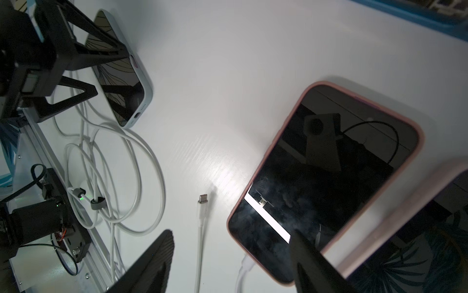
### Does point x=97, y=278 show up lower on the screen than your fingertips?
yes

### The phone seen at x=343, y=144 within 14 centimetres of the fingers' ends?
yes

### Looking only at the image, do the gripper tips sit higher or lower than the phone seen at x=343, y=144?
lower

